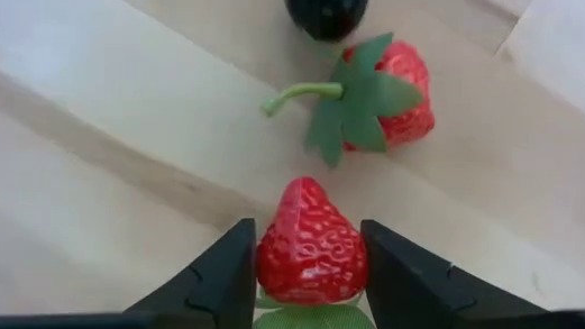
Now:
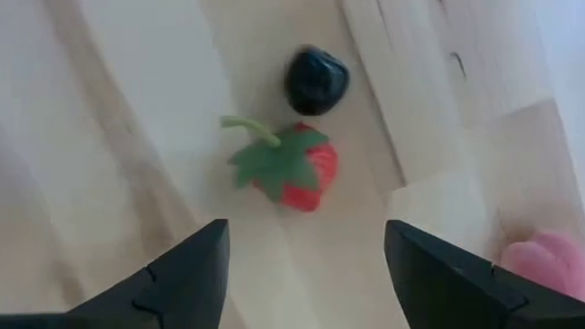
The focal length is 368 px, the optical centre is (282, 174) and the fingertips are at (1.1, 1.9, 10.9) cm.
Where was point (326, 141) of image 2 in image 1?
[390, 39]
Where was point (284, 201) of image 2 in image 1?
[392, 140]
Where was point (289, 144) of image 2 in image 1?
[351, 78]
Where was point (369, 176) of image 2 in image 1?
[467, 43]
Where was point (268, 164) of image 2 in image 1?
[346, 117]
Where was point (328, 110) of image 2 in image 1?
[365, 9]
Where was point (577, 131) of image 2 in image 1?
out of view
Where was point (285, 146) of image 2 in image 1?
[350, 84]
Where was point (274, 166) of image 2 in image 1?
[354, 114]
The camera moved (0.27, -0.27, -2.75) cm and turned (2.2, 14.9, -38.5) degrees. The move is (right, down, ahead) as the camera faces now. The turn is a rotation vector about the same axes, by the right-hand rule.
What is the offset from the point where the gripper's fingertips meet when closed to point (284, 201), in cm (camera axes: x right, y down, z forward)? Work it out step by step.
In image 1: (392, 140)
Lens distortion: small
Without the rotation = (392, 140) rotated by (-2.2, -14.9, 38.5) degrees = (293, 197)
Parallax in x = 293 − 284 = 9 px, too small to triangulate
Depth ≈ 14.1 cm
Right of the camera = (x − centre x) × depth / focal length = (284 − 282) × 14.1 / 368 = 0.1 cm
Down from the camera = (y − centre y) × depth / focal length = (201 − 174) × 14.1 / 368 = 1.0 cm
Offset = (right, down, depth) − fingertips = (0.1, 1.0, 14.1) − (1.1, 1.9, 10.9) = (-1.0, -0.9, 3.2) cm
If I closed now, would that point be between the fingertips? no
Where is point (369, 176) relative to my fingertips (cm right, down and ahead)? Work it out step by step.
In image 1: (467, 43)
Lens distortion: small
Without the rotation = (467, 43) rotated by (-2.2, -14.9, 38.5) degrees = (395, 169)
Parallax in x = 395 − 369 = 26 px
Pixels from centre = 395 − 282 = 113 px
Depth = (focal length × move right − pixels from centre × move ahead) / parallax = (368 × 0.27 − 113 × (-2.75)) / 26 = (99.36 − (-310.75)) / 26 = 410.11 / 26 = 15.8 cm
Right of the camera = (x − centre x) × depth / focal length = (369 − 282) × 15.8 / 368 = 3.7 cm
Down from the camera = (y − centre y) × depth / focal length = (176 − 174) × 15.8 / 368 = 0.1 cm
Offset = (right, down, depth) − fingertips = (3.7, 0.1, 15.8) − (1.1, 1.9, 10.9) = (2.6, -1.8, 4.9) cm
If I closed now, would that point be between the fingertips? no
